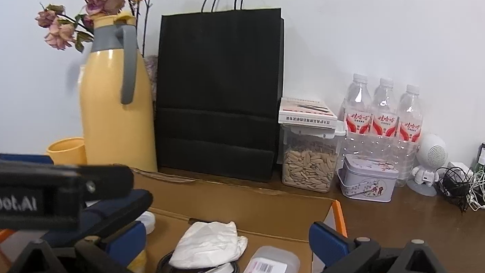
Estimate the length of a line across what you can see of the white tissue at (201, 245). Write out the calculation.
Real span ≈ 8.0 cm
Edge pixels: (177, 245), (247, 245)
Span in pixels = 247 - 177 = 70 px
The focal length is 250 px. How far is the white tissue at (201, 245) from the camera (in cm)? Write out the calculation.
Depth = focal length × real span / span in pixels = 250 × 8.0 / 70 = 28.6 cm
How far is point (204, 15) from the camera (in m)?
0.43
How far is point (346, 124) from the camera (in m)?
0.41
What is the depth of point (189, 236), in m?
0.30
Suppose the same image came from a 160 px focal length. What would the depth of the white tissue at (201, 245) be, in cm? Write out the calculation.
Depth = focal length × real span / span in pixels = 160 × 8.0 / 70 = 18.3 cm
